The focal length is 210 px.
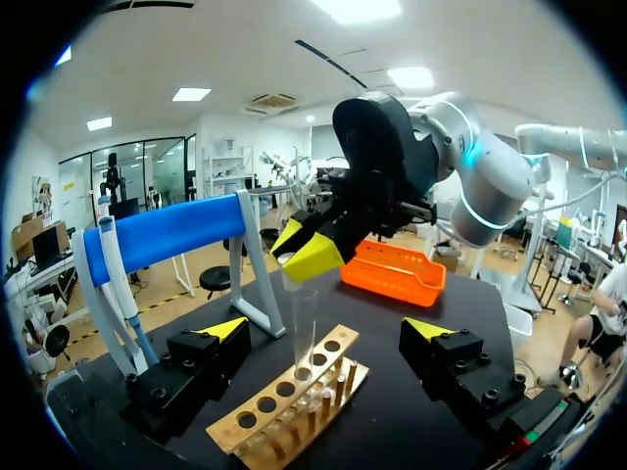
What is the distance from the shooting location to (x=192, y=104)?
2722mm

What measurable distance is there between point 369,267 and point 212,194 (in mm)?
4397

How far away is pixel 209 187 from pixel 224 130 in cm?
142.6

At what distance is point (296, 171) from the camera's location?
118.11 inches

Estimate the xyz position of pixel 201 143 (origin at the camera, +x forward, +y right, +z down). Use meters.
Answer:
(3.652, -2.708, -2.253)

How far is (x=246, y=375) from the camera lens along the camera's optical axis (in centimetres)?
28.0

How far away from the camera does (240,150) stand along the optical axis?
14.408ft

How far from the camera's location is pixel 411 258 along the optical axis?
0.580 metres

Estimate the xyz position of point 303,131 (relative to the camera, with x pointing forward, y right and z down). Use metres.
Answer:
(5.828, -0.622, -3.544)

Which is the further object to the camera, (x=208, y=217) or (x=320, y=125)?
(x=320, y=125)

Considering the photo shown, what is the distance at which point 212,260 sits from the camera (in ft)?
7.913

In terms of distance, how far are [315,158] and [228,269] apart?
539.7cm

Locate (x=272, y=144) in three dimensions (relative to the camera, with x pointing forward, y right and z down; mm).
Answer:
(5107, -1371, -2739)

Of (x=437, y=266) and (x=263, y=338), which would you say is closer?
(x=263, y=338)

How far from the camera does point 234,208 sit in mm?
312

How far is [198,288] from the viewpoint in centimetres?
181.2

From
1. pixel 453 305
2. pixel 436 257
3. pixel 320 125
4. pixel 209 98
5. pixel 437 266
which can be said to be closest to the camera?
pixel 453 305

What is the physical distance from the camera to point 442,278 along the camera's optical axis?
473 millimetres

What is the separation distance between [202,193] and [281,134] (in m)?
2.771

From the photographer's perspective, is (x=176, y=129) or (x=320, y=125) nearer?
(x=176, y=129)

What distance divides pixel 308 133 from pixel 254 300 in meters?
6.667

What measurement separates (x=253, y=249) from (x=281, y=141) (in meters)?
5.897

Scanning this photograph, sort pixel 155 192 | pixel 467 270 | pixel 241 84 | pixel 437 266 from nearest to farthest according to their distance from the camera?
pixel 437 266, pixel 155 192, pixel 467 270, pixel 241 84
